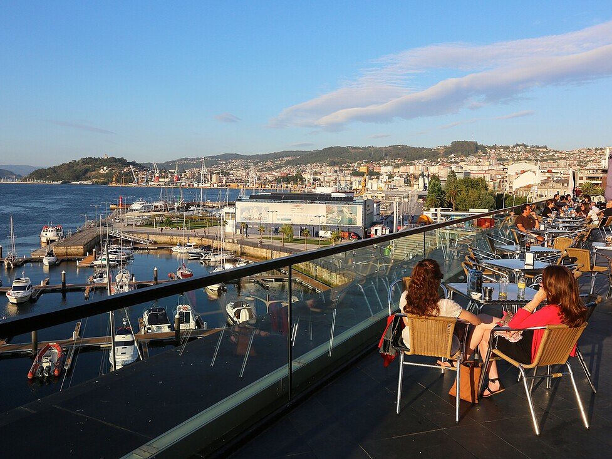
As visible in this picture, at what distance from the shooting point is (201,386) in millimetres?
2478

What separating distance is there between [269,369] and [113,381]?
3.91 ft

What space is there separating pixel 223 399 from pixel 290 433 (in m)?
0.50

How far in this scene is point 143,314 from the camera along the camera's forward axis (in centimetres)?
219

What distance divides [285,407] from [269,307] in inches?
27.4

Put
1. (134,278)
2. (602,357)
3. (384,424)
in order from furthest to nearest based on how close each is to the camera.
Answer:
(134,278)
(602,357)
(384,424)

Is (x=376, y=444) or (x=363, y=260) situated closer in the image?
(x=376, y=444)

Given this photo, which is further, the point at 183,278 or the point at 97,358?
the point at 183,278

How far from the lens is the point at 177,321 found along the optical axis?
7.86 feet

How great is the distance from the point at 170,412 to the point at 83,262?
57.0 meters

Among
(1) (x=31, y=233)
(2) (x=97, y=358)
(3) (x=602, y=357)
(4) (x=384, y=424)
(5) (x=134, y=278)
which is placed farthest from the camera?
(1) (x=31, y=233)

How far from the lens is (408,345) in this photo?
325 cm

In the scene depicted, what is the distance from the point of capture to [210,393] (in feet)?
8.35

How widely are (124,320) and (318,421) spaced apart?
1.52 meters

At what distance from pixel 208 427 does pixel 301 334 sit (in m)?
1.07

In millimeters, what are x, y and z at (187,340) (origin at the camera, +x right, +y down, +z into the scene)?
(-627, 587, 2423)

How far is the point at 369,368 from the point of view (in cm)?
386

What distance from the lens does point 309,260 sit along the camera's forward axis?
341cm

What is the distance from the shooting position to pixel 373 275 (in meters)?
4.65

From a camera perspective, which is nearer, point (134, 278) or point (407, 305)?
point (407, 305)

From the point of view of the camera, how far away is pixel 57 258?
5349 cm

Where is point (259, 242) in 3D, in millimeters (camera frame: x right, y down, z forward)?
(-6680, 1794, 65160)

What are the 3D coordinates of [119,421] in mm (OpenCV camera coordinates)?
(-838, 863, 2056)
